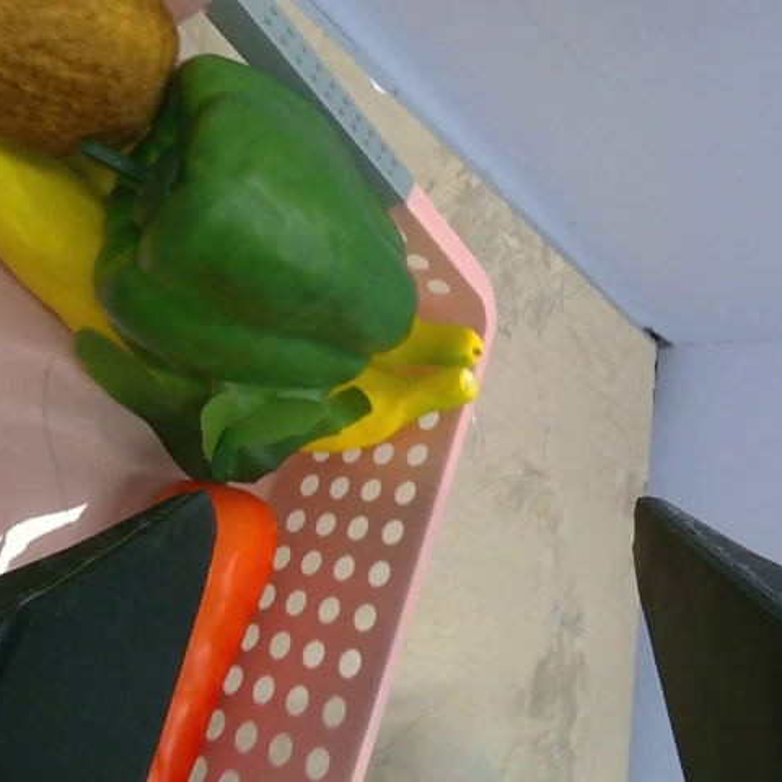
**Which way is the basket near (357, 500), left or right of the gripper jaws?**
That's left.

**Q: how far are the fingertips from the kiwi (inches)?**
Something like 4.9 inches.

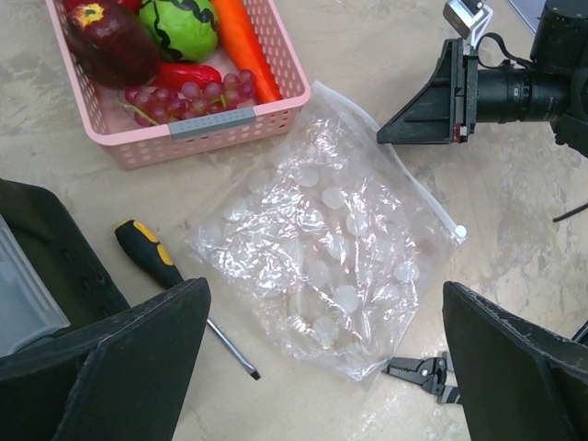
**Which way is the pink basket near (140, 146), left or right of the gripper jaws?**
That's left.

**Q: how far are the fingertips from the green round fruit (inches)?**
Something like 14.8 inches.

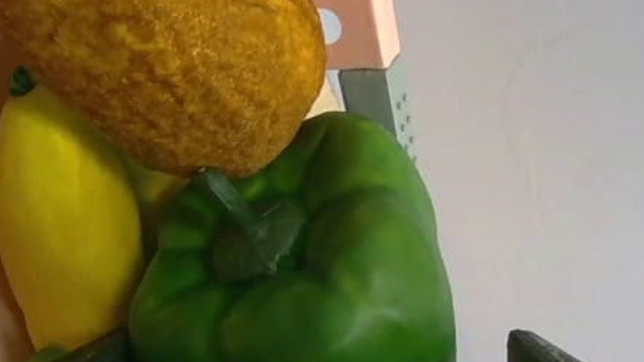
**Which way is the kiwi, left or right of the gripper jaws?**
That's left.

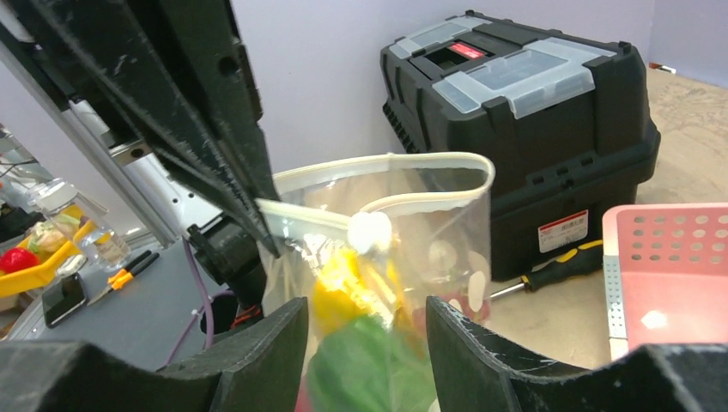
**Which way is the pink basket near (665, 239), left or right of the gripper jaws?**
That's right.

